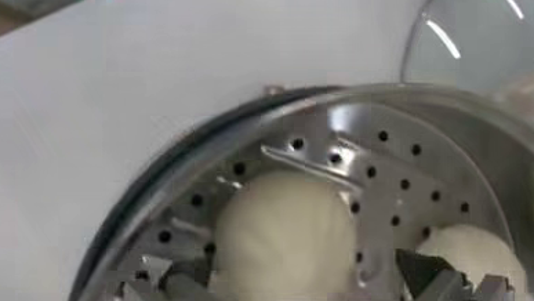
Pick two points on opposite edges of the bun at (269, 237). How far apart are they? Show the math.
Physical size ≈ 7.9 cm
Endpoints: (214, 237), (356, 237)
Apparent size = 356 - 214 = 142 px
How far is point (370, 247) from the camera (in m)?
0.277
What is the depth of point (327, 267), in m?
0.244
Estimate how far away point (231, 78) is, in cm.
39.2
